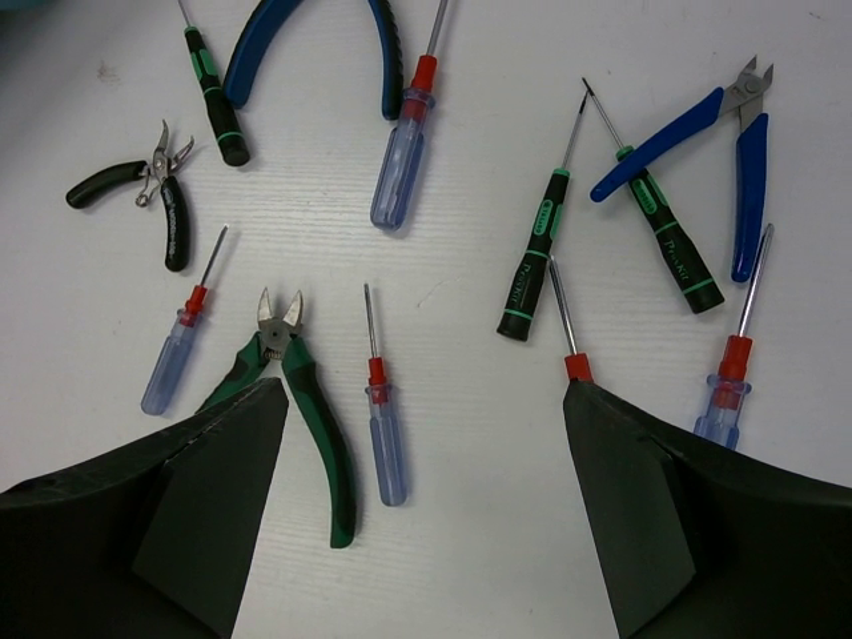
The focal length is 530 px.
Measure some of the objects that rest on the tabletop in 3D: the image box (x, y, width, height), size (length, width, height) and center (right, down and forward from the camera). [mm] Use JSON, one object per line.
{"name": "blue pliers", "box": [591, 56, 182, 226], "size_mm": [108, 88, 18], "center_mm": [152, -87, 273]}

